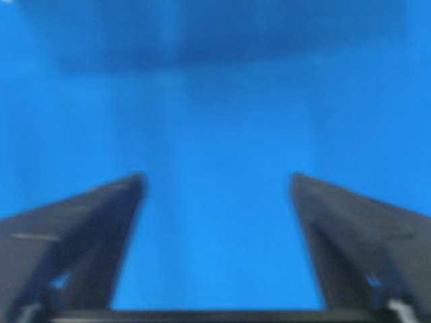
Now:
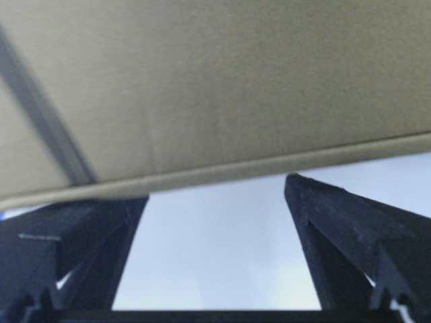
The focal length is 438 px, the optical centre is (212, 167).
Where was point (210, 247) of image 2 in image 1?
out of view
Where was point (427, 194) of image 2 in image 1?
out of view
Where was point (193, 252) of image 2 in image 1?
out of view
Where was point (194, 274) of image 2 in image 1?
out of view
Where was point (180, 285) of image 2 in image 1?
out of view
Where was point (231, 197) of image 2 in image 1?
out of view
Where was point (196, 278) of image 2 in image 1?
out of view
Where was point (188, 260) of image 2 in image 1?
out of view
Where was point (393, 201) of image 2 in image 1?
out of view
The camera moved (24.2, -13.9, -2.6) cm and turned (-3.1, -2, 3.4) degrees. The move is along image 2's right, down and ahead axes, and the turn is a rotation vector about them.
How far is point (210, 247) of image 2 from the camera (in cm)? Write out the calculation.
Same point in image 1: out of view, so can't triangulate
Estimated depth ≈ 28.1 cm
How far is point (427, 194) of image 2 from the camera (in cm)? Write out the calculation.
Same point in image 1: out of view, so can't triangulate
Estimated depth ≈ 27.1 cm
